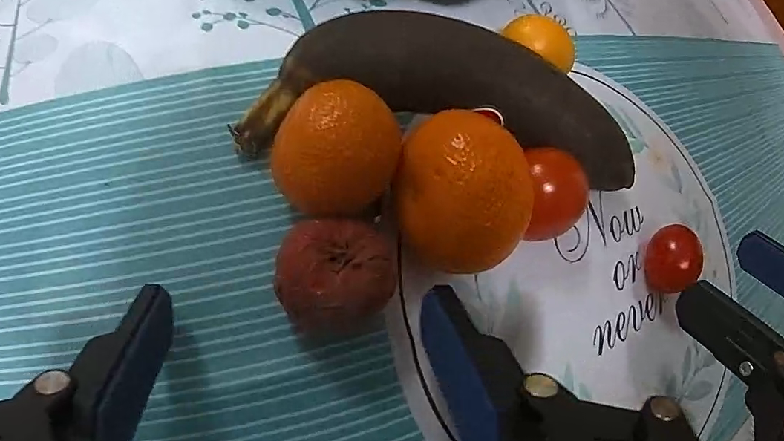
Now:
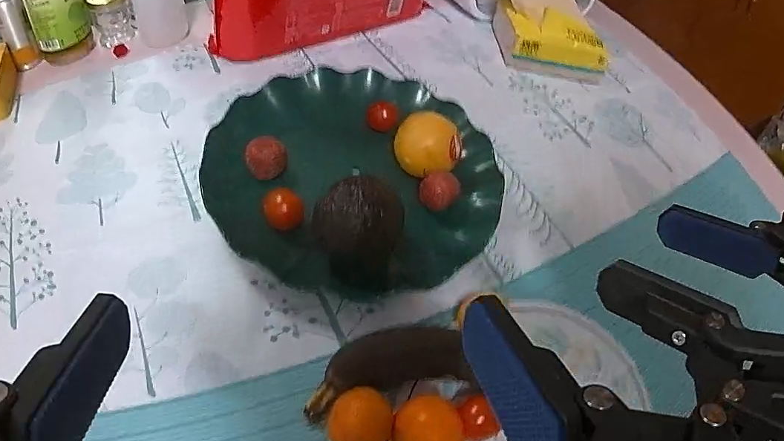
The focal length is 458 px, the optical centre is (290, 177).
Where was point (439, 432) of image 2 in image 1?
[487, 179]
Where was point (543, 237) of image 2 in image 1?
[598, 9]
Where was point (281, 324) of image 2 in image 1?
[221, 10]
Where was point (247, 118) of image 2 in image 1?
out of view
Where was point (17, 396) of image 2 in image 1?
on the gripper
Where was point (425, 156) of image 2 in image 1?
out of view
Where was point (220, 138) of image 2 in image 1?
out of view
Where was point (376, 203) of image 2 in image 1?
out of view
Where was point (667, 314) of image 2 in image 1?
on the gripper
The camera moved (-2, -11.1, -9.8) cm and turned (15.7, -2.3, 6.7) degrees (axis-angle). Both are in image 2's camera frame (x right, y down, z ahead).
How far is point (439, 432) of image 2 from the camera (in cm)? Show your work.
In image 1: (487, 179)
Lens distortion: too large to triangulate
Depth ≈ 20.4 cm
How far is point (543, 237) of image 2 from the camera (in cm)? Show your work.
In image 1: (598, 9)
Lens distortion: too large to triangulate
Depth ≈ 33.2 cm
